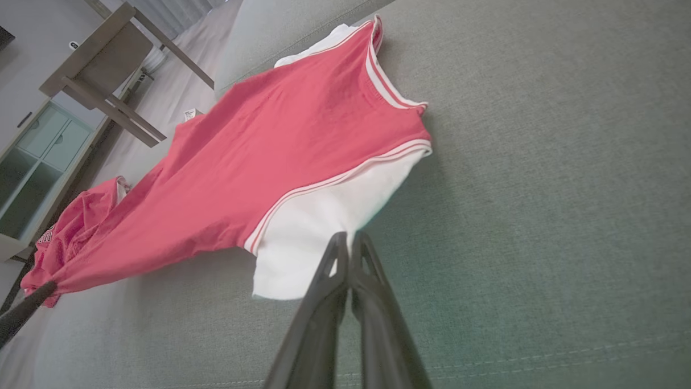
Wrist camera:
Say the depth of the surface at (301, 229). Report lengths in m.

About 0.18 meters

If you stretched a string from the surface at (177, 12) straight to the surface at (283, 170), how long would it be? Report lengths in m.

About 4.27 meters

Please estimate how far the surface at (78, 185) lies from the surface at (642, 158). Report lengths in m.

About 3.01 meters

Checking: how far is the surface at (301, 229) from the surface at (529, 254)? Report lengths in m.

About 0.14 meters

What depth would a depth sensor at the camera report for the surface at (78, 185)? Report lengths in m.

About 2.14 meters

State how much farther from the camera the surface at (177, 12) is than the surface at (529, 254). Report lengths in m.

About 3.24 meters

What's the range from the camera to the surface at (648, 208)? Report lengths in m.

About 0.15 meters

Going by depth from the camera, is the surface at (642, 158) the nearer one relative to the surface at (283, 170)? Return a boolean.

True

